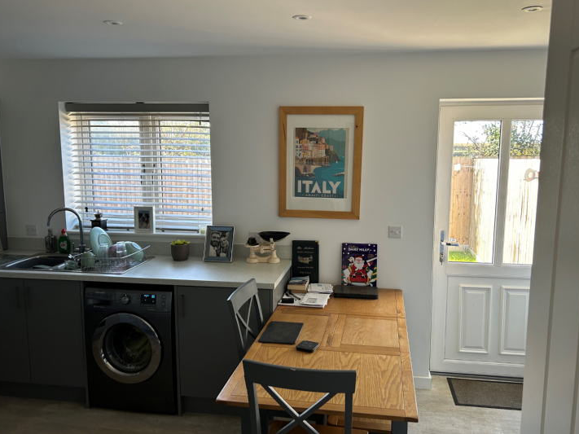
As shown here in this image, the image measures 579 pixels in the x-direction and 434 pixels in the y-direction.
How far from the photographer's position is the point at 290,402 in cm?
175

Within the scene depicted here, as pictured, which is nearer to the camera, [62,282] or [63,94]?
[62,282]

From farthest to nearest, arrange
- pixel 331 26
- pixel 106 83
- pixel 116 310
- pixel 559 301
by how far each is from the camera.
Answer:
pixel 106 83
pixel 116 310
pixel 331 26
pixel 559 301

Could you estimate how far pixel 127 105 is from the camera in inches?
138

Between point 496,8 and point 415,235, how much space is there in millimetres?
1579

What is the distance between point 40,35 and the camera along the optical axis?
279cm

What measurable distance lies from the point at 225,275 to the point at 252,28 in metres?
1.50

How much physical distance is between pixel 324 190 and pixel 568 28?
2.46m

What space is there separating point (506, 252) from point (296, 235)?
1.56 metres

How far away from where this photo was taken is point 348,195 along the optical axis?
3261 millimetres

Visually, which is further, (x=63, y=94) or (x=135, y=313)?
(x=63, y=94)

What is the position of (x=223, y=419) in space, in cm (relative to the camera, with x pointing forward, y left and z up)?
(294, 42, -131)

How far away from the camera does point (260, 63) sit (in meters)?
3.27

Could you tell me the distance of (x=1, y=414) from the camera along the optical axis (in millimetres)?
3019

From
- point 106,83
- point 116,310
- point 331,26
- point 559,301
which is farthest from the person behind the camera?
point 106,83

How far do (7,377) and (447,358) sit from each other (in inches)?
124

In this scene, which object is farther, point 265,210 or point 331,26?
point 265,210

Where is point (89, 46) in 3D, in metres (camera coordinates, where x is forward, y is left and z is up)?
(3.05, 1.33, 1.13)

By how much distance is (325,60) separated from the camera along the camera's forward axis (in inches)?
125

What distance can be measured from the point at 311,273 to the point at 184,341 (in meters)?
1.01

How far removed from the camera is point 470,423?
2.85 metres

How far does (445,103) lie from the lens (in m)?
3.20

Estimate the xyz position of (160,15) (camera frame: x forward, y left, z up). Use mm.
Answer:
(2328, 658, 1027)
